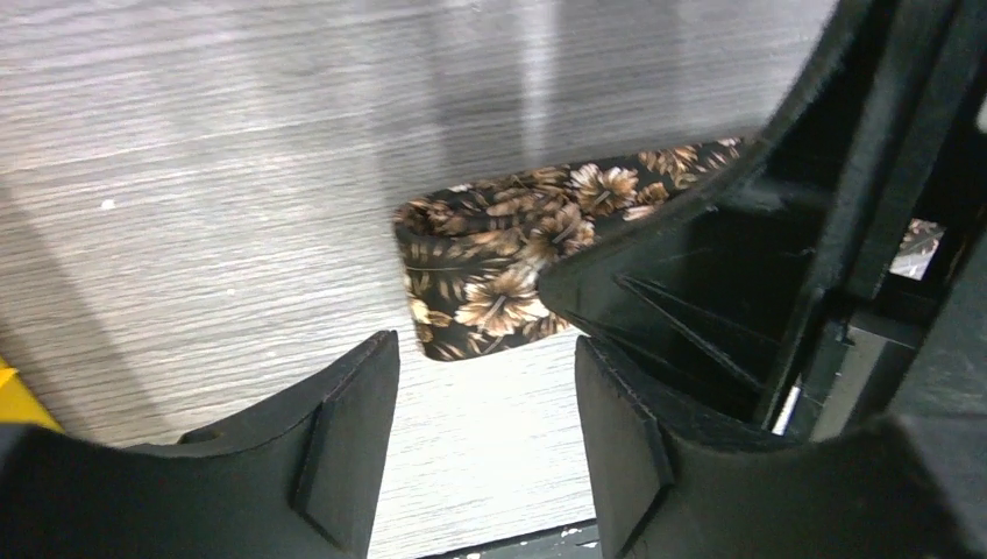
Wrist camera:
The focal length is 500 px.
Does the yellow bin at pixel (22, 410) lie closer than 300 mm to the tips of the claw? Yes or no?
Yes.
